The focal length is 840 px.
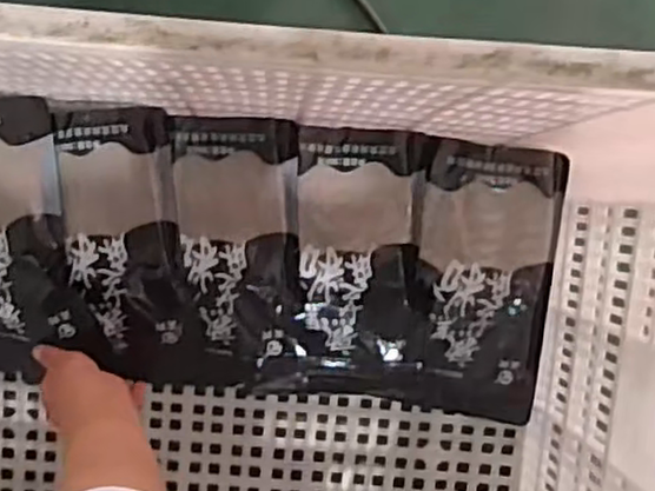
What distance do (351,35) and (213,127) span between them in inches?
12.05

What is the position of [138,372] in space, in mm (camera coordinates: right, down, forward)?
(-179, 120, 769)

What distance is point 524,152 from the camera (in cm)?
73.3

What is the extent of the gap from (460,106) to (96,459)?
0.412 metres

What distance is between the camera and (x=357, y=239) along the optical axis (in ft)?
2.406

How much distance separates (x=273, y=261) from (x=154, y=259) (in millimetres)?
105

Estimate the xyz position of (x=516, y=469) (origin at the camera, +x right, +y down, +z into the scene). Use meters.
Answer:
(0.181, 0.217, 0.806)

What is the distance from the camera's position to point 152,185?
0.715m

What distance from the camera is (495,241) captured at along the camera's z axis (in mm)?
734

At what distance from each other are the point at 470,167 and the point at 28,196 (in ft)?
1.232

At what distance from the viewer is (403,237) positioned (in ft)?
2.435

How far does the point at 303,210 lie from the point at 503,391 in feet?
0.858

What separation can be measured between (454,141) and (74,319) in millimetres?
367

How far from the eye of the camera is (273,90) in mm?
707

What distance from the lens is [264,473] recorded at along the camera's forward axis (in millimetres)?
791

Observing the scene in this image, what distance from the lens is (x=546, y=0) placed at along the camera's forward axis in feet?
4.274

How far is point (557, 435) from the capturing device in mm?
742

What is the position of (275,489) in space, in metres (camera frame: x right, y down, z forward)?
(-0.052, 0.237, 0.793)
